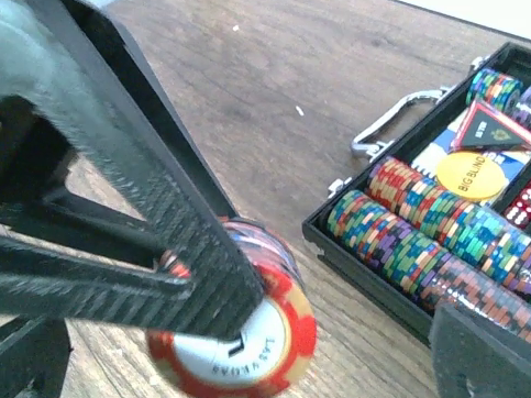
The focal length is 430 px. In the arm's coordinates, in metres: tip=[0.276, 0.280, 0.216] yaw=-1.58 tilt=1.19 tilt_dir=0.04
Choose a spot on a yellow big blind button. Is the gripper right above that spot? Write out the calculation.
Yellow big blind button: at (467, 174)
Going straight down, the gripper lands at: (249, 331)
Gap right in the picture ≈ 0.148 m
Gap up in the picture ≈ 0.182 m
Picture right, in the arm's axes = (cos(yaw), sin(yaw)) = (cos(-1.58), sin(-1.58)) = (-0.009, -1.000)
Picture up, in the arm's axes = (-sin(yaw), cos(yaw)) = (1.000, -0.009)
Move = gap right × picture right + gap up × picture up = 0.148 × (-0.009, -1.000) + 0.182 × (1.000, -0.009) = (0.181, -0.150) m
Target = tip + move = (0.276, 0.280) + (0.181, -0.150) = (0.457, 0.130) m
Length of the move = √(0.181² + (-0.150)²) = 0.235 m
Lined up (within 0.02 m)? 0.235 ≥ 0.02, so no
